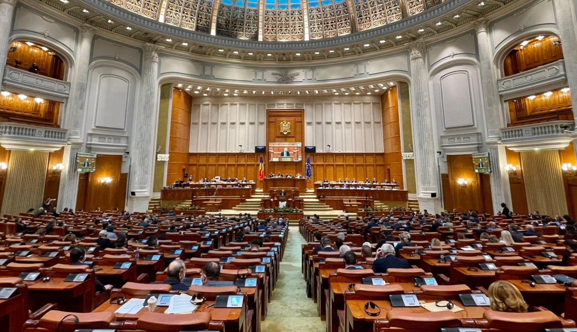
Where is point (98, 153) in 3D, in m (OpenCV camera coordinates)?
(-9.47, -0.61, 12.97)

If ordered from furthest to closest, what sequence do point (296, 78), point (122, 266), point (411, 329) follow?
point (296, 78) → point (122, 266) → point (411, 329)

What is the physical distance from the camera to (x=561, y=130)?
9562 mm

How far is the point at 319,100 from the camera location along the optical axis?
19.1 meters

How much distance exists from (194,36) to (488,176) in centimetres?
1684

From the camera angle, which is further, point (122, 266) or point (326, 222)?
point (326, 222)

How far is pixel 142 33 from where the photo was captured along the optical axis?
549 inches

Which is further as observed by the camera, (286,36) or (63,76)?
(286,36)

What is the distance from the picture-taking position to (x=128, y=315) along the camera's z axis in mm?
1765

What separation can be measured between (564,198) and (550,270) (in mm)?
10676

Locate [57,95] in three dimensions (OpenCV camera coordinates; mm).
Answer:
(-10310, -3162, 11633)

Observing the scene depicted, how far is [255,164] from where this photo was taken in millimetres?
18828

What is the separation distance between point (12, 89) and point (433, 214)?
63.2 feet

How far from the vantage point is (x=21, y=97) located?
12.6 meters

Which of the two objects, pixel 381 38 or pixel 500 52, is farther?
pixel 381 38

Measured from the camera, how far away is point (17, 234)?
550 centimetres

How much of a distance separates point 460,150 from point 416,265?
431 inches

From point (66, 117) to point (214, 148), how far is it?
28.4 ft

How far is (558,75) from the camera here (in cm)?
984

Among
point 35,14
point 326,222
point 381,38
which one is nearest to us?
point 326,222

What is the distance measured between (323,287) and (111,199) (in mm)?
13959

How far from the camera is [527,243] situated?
422 cm

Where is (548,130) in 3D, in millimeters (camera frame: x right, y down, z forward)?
(9791, -1329, 9812)
